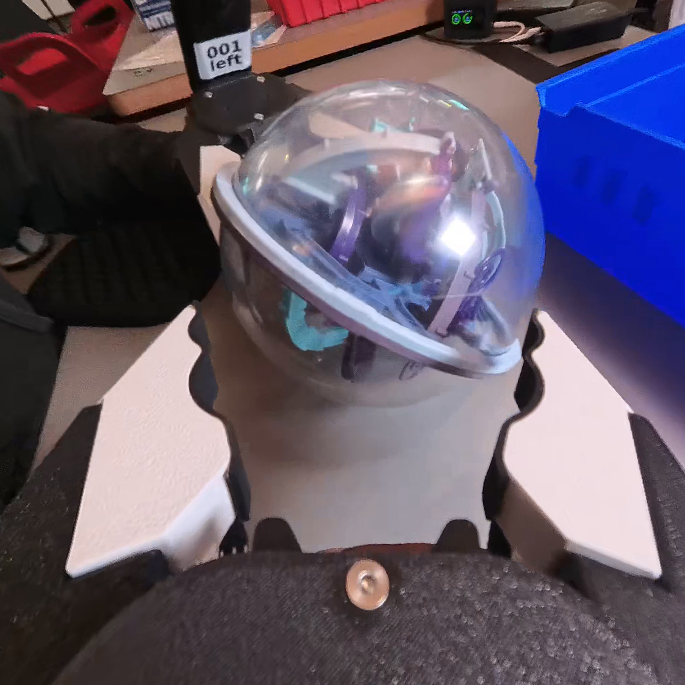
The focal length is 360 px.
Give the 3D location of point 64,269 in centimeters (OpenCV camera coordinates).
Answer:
(-25.9, -7.0, 35.9)

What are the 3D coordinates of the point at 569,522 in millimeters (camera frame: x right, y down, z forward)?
(38, 30, 59)

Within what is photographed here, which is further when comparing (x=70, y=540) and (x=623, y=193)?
(x=623, y=193)

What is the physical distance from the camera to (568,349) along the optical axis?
9.8 centimetres

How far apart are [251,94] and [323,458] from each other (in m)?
0.254

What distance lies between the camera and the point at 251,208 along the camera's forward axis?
0.129m

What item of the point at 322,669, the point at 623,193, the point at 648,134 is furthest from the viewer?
the point at 623,193

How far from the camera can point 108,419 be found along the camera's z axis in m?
0.084

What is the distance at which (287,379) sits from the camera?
10.09 inches

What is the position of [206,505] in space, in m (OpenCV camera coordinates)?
(-0.024, 0.029, 0.067)

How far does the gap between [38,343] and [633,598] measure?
38.5 centimetres

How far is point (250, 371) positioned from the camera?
0.267 meters

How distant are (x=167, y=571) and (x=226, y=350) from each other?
0.231 meters

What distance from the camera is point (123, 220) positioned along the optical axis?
39.1 cm

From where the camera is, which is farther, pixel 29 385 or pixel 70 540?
pixel 29 385

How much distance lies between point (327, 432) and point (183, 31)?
0.258 m

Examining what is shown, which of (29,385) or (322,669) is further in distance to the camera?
(29,385)

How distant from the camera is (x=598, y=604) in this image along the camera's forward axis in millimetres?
50

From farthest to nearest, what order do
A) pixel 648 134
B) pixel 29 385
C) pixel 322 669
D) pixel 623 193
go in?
pixel 29 385
pixel 623 193
pixel 648 134
pixel 322 669

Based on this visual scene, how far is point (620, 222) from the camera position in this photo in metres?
0.213

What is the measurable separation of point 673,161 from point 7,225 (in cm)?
53.6

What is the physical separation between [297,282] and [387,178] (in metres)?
0.047

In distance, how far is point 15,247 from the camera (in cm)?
43.0
